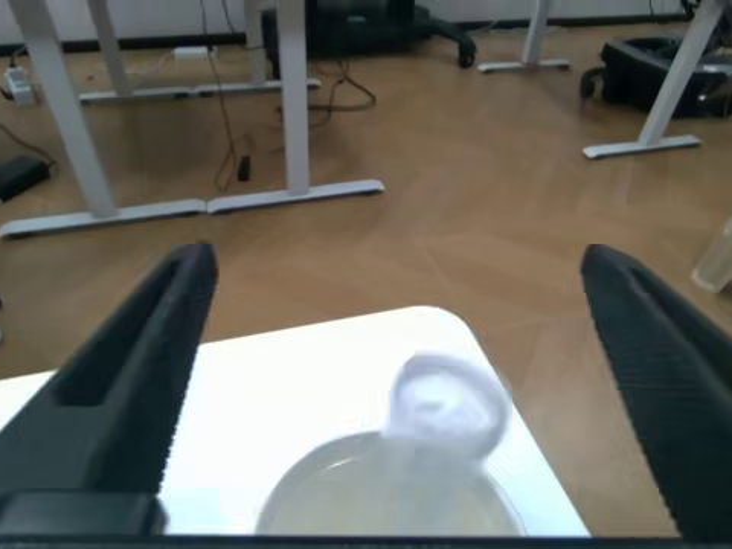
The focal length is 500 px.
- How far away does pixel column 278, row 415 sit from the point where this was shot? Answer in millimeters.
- About 260 millimeters.
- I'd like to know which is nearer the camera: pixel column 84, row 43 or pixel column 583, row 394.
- Going with pixel column 583, row 394.
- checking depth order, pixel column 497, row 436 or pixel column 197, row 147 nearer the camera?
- Pixel column 497, row 436, by the look of it.
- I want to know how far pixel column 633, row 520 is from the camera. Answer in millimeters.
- I'd estimate 927 millimeters.
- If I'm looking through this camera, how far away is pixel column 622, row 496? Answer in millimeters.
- It's about 964 millimeters away.
